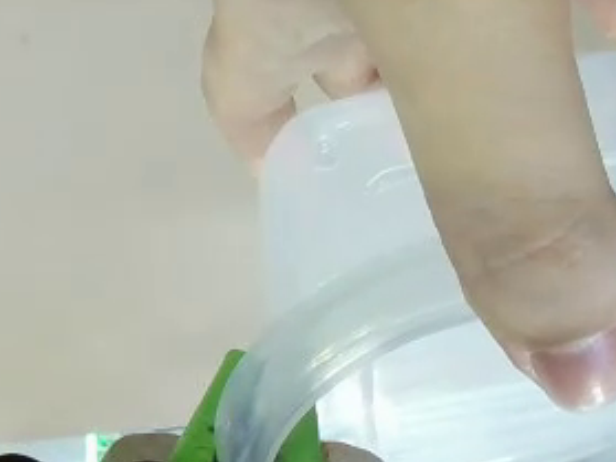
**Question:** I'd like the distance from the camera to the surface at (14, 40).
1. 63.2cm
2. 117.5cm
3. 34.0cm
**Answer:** 3

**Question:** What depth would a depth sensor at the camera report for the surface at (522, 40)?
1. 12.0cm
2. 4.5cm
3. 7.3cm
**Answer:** 1

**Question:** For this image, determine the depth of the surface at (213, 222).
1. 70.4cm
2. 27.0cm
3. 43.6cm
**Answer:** 3

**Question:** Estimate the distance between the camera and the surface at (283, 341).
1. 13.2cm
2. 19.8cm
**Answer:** 1

